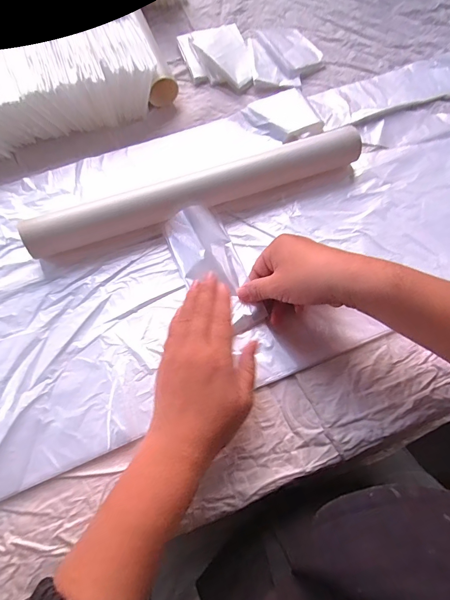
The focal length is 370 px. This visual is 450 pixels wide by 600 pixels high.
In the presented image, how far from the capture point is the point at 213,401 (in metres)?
0.28

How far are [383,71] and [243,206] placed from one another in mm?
291

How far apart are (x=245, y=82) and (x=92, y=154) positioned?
21.1 cm

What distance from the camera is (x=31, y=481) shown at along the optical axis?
0.990 ft

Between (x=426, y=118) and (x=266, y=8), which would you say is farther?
(x=266, y=8)

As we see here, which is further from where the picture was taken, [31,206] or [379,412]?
[31,206]

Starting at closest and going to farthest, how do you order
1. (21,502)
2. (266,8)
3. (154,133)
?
(21,502)
(154,133)
(266,8)

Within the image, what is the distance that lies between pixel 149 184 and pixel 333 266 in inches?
9.12

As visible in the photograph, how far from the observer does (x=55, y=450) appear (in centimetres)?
30.9

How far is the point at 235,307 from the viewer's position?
360 mm

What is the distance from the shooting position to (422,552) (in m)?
0.14

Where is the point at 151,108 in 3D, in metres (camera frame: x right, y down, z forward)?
(-0.092, -0.239, 0.463)

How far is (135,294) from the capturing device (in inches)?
14.45

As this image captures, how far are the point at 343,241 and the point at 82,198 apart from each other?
0.28 metres

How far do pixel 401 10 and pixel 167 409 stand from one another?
64.1 cm

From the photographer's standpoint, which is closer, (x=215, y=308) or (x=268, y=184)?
(x=215, y=308)

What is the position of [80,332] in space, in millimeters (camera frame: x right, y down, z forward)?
(-137, 31, 351)

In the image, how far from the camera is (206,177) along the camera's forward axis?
0.42 meters

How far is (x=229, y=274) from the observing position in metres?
0.36

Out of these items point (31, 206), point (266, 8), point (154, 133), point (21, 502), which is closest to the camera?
point (21, 502)

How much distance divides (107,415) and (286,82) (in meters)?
0.44

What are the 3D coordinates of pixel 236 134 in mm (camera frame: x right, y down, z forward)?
(14, -197, 441)

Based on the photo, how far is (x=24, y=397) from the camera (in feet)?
1.07
